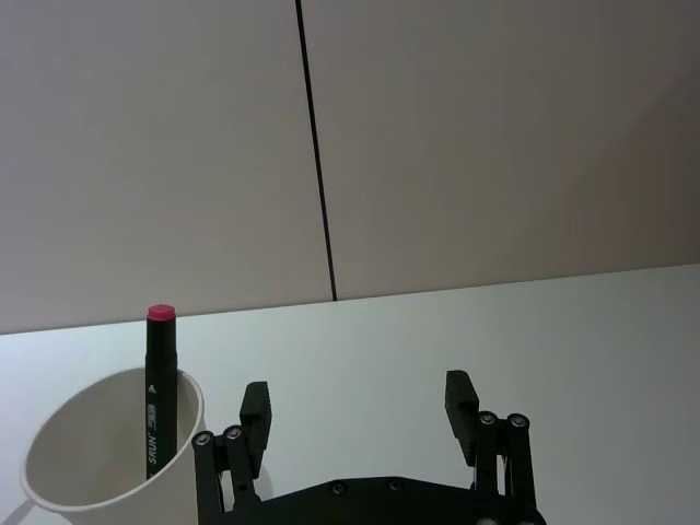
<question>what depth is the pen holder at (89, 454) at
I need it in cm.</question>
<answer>25.0 centimetres.</answer>
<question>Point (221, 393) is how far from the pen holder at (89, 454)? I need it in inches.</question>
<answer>5.7 inches.</answer>
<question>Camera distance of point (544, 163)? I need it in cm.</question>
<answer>40.3 centimetres.</answer>
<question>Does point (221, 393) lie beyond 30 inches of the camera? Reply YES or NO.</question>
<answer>NO.</answer>
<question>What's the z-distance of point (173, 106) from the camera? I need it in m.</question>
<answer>0.361 metres.</answer>
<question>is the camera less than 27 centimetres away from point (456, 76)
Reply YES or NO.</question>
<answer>NO.</answer>
